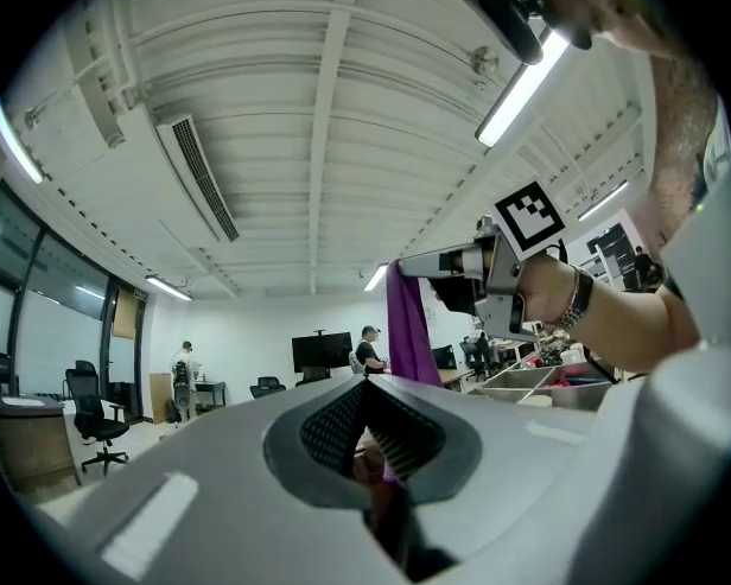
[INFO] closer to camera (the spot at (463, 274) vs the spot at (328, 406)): the spot at (328, 406)
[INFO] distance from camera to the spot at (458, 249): 17.7 cm
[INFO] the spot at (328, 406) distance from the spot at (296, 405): 1.4 cm
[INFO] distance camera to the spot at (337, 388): 8.6 cm
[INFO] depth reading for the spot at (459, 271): 18.0 cm
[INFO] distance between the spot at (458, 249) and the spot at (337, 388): 17.4 cm
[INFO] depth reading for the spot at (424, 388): 8.8 cm
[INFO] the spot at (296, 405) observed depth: 6.9 cm
